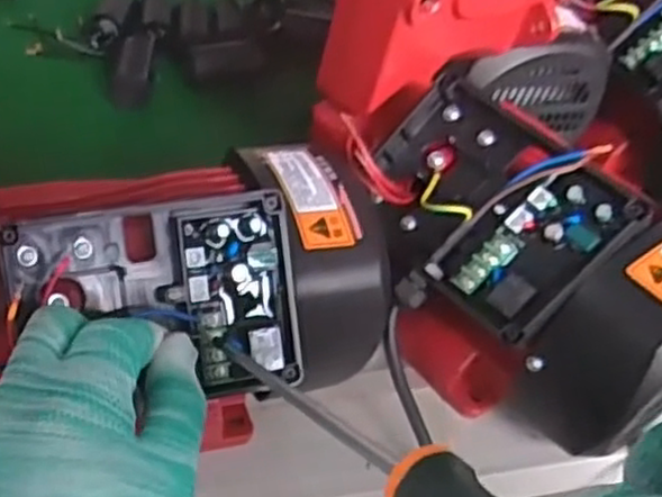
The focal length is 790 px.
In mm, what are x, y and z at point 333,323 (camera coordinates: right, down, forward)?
(-1, 36, 374)

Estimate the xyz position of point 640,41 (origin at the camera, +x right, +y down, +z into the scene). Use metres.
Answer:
(0.198, -0.133, 0.615)

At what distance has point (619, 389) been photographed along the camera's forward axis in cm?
39.8

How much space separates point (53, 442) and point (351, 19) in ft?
0.908

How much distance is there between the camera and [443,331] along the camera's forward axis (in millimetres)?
468

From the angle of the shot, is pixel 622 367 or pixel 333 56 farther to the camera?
pixel 333 56

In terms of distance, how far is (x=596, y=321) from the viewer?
1.320 ft

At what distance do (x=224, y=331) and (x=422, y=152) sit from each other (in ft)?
0.560

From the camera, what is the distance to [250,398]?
42.5cm

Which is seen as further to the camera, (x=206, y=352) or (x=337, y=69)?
(x=337, y=69)

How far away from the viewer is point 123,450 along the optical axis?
0.248m

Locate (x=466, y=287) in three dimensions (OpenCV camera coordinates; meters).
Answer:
(0.064, 0.022, 0.416)

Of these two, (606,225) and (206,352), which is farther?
(606,225)

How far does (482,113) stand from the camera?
0.447 metres

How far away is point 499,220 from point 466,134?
5.4cm

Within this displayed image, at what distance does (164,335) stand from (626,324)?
214 mm

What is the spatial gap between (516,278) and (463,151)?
8.2cm

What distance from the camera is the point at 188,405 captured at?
0.293 meters

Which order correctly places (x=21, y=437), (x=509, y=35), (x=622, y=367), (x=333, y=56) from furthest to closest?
(x=509, y=35), (x=333, y=56), (x=622, y=367), (x=21, y=437)

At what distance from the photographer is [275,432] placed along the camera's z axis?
42.4 cm

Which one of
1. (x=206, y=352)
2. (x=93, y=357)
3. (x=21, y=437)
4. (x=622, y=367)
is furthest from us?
(x=622, y=367)

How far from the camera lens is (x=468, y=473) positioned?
20.6cm

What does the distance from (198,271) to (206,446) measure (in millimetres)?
115
